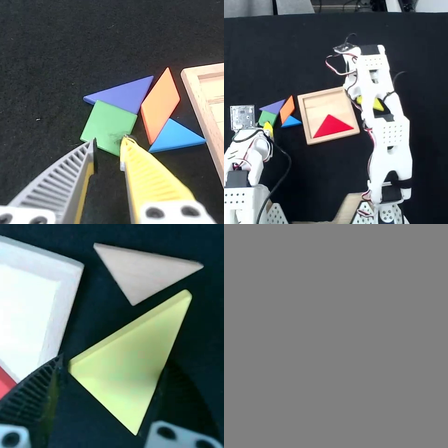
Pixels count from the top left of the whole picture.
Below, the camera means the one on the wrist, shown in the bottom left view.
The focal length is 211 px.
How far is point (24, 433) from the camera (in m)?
0.075
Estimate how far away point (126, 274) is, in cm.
10.6
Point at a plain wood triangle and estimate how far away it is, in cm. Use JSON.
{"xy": [146, 268], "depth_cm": 10.4}
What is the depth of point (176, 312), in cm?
10.1
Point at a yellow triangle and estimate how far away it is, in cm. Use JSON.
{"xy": [132, 373], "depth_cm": 11.9}
